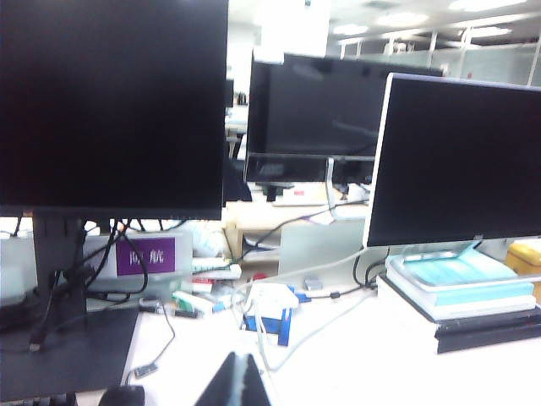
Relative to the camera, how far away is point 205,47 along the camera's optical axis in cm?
53.0

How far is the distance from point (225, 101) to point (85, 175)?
8.80 inches

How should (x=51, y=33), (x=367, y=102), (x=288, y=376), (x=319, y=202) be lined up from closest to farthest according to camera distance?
1. (x=51, y=33)
2. (x=288, y=376)
3. (x=367, y=102)
4. (x=319, y=202)

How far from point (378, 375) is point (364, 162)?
0.582 meters

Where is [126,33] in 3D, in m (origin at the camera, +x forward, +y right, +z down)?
(0.504, -0.198, -0.223)

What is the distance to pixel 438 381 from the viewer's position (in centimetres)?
66.3

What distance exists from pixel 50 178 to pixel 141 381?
34.2 centimetres

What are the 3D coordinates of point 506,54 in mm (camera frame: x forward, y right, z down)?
(5330, 3169, -2071)

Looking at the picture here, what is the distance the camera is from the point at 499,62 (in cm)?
542.8

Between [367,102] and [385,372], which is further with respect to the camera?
[367,102]

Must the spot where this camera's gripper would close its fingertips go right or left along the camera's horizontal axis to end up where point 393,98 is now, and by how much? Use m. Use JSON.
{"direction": "right", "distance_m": 0.207}

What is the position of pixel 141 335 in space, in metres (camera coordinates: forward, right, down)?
(0.722, -0.255, 0.246)

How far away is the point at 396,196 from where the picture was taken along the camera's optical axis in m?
0.722

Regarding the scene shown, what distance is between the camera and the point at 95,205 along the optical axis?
0.561 m

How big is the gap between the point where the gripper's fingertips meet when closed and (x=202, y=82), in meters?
0.503

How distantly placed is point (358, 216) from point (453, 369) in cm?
44.3

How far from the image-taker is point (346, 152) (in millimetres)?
1048

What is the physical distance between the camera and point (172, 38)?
0.518 meters

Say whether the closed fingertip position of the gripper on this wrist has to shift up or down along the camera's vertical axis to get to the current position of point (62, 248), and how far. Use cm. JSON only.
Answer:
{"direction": "down", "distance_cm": 3.6}

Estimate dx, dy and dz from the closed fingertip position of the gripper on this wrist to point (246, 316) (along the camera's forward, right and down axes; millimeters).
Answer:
(667, -53, 186)

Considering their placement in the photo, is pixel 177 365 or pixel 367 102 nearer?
pixel 177 365

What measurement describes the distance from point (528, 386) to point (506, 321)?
0.475 ft

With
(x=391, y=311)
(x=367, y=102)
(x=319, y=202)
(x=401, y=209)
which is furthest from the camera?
(x=319, y=202)

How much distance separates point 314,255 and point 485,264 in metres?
0.397

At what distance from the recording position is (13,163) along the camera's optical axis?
1.706 feet

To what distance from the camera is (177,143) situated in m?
0.559
